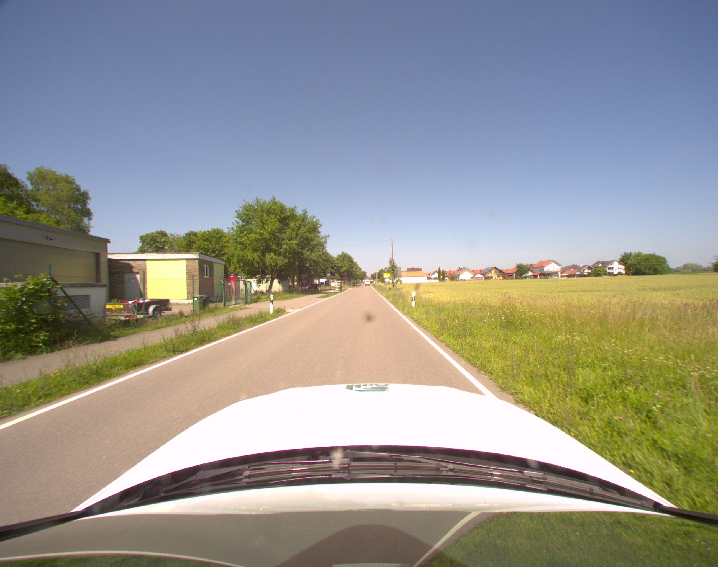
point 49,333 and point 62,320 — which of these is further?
point 62,320

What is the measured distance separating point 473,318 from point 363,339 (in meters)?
3.40

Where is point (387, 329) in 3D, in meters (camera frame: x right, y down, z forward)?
(0.76, 1.55, 8.87)

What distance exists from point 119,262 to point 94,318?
1527cm

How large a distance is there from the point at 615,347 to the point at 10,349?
12355mm

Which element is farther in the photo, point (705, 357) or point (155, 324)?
point (155, 324)

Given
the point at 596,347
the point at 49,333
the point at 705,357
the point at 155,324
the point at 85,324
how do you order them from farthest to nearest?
the point at 155,324 → the point at 85,324 → the point at 49,333 → the point at 596,347 → the point at 705,357

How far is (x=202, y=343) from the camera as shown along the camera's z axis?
281 inches

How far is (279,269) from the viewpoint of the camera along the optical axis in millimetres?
38416

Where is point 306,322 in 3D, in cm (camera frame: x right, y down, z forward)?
(-228, 161, 1066)

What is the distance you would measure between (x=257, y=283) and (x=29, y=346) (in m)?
36.0

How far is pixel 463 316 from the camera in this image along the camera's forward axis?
8230 mm

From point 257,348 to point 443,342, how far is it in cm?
456

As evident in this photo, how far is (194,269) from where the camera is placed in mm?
20563

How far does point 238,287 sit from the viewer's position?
65.7 ft

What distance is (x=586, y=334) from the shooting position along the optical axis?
549cm

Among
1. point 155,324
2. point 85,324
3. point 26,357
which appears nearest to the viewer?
point 26,357

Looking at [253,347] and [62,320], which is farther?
[62,320]

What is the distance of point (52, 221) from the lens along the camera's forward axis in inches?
1210

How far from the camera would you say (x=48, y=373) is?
15.0ft

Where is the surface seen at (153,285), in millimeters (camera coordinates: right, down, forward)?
(-15666, 244, 19996)

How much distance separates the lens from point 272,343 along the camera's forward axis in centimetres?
687

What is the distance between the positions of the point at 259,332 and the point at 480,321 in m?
6.77
